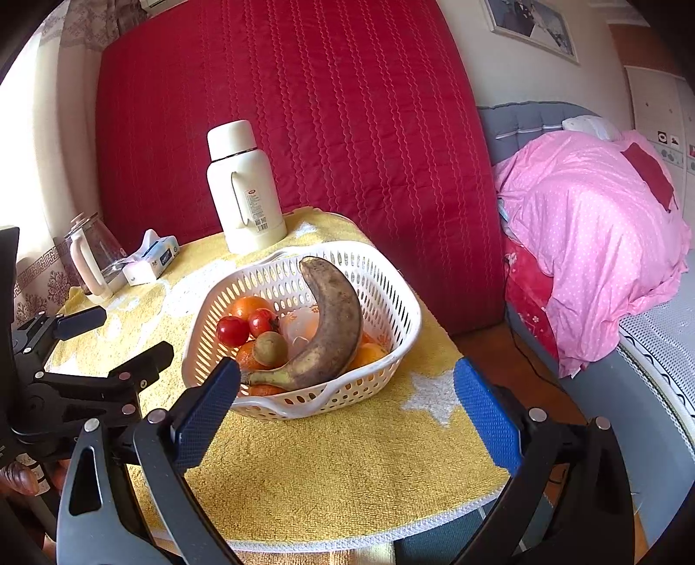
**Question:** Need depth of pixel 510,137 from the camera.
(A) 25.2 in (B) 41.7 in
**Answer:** B

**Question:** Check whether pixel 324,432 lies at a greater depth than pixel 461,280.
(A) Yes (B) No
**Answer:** B

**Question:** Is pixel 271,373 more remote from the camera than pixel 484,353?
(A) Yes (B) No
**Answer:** B

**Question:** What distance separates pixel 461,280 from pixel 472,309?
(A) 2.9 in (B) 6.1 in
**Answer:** B

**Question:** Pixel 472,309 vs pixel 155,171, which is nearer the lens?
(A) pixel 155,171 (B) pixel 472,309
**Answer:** A

